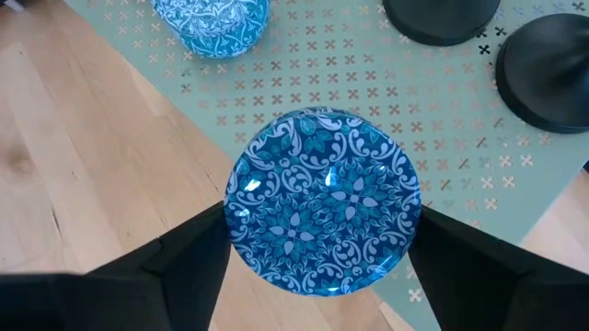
Input: Reading the image from right to left, which do you come to first, the light blue patterned ball located at (212, 21) or the round dark-blue floral ball located at (321, 199)?
Output: the round dark-blue floral ball
Input: Which fits the blank to make this false, closer to or farther from: 'the light blue patterned ball located at (212, 21) is ___ the camera than the round dark-blue floral ball located at (321, 199)'?
Output: closer to
Input: If the photo were read like a map with north at the top, which of the round dark-blue floral ball located at (321, 199) or the light blue patterned ball located at (212, 21) would be further south?
Output: the round dark-blue floral ball
